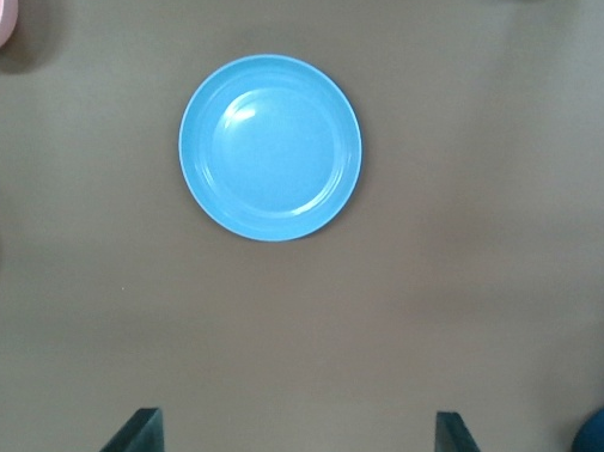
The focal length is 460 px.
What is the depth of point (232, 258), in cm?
55.5
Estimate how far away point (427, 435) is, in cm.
61.2
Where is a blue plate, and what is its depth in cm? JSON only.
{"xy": [269, 148], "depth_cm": 51.7}
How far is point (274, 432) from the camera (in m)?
0.613
